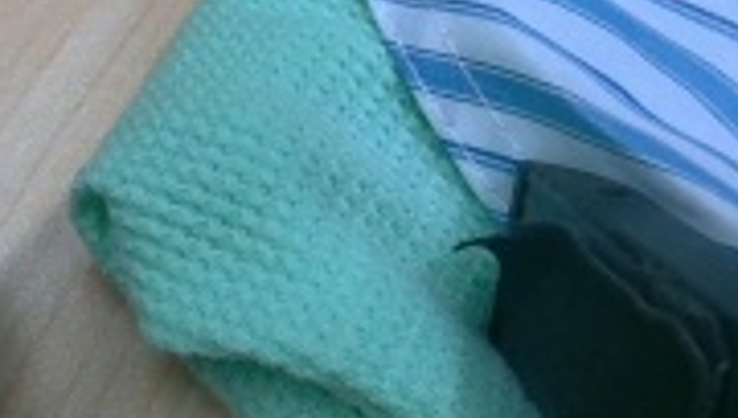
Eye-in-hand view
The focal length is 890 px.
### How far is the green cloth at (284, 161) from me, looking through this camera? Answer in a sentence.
I'd estimate 9.2cm.

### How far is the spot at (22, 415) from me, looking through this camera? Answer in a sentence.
I'd estimate 9.4cm.

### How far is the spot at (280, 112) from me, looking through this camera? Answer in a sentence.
I'd estimate 9.4cm.

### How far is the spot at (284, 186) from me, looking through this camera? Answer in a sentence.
I'd estimate 9.1cm.

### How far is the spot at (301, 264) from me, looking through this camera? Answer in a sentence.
I'd estimate 8.8cm.

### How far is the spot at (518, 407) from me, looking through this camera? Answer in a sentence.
I'd estimate 8.8cm.

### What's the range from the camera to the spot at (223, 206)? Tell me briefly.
8.9cm from the camera.

